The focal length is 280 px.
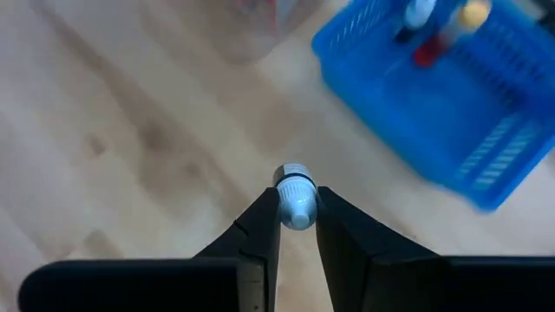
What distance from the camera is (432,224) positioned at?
22.1cm

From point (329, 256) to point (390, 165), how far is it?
161 mm

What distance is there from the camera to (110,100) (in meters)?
0.23

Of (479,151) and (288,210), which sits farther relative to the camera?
(479,151)

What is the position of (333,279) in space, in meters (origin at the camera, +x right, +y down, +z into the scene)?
(0.017, 0.037, 0.083)

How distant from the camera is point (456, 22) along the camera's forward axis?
0.611ft

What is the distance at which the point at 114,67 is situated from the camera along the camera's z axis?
23.9 centimetres

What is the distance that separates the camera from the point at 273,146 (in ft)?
0.76

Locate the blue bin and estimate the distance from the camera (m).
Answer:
[434,113], 0.231 m

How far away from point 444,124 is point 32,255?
0.34 m

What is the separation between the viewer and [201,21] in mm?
244

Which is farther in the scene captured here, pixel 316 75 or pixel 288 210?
pixel 316 75

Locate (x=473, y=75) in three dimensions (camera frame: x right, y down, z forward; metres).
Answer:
(0.160, -0.064, 0.227)

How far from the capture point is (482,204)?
168 mm

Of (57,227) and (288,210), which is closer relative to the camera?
(288,210)

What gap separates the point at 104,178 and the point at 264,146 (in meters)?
0.13

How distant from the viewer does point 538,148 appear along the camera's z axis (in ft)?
0.56

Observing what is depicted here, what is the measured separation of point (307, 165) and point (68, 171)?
194mm

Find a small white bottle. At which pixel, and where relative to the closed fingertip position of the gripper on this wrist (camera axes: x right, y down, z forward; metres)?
[295,201], offset (-0.004, -0.003, -0.013)
